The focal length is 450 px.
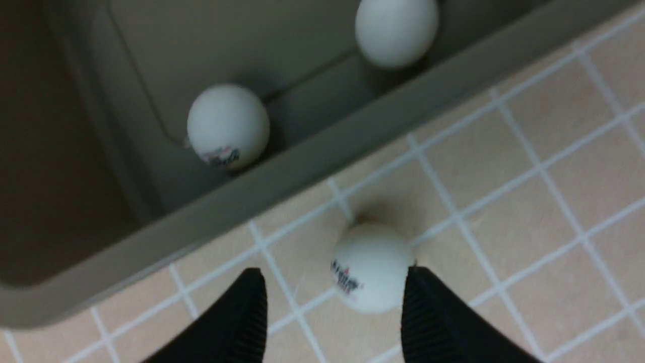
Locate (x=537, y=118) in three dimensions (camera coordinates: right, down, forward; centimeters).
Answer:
(10.6, -3.4, 22.7)

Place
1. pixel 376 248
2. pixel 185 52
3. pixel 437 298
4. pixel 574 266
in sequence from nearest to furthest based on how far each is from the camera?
pixel 437 298 → pixel 376 248 → pixel 574 266 → pixel 185 52

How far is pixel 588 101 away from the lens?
0.226m

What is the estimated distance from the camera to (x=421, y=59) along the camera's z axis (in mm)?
231

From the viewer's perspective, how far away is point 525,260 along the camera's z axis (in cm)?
22.2

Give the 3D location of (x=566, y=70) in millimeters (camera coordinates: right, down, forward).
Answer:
(121, -58, 228)

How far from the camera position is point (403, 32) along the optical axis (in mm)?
199

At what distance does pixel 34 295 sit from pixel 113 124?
0.117 m

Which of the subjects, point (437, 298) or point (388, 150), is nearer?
point (437, 298)

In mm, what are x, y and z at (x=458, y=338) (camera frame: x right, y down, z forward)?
(24, 27, 83)

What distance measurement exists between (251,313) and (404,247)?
0.115 m

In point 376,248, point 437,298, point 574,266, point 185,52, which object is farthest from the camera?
point 185,52

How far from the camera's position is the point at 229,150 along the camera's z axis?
203 mm

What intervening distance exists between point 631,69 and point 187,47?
0.225 metres

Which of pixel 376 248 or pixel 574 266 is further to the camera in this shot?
pixel 574 266

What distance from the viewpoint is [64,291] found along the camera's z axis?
0.478ft

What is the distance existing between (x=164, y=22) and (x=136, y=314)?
15.4cm

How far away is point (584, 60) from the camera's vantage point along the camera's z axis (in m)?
0.227

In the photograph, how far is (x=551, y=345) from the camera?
217mm

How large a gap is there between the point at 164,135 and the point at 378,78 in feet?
0.377

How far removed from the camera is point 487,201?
0.741ft

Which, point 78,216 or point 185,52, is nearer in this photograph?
point 78,216

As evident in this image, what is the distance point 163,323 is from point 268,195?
0.131m
